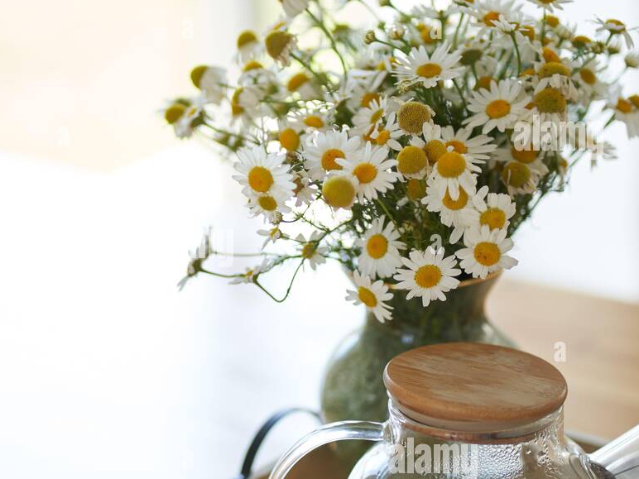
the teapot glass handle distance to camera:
0.984 metres.
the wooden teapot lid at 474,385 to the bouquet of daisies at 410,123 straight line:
0.132 metres.
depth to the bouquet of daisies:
0.967 metres.
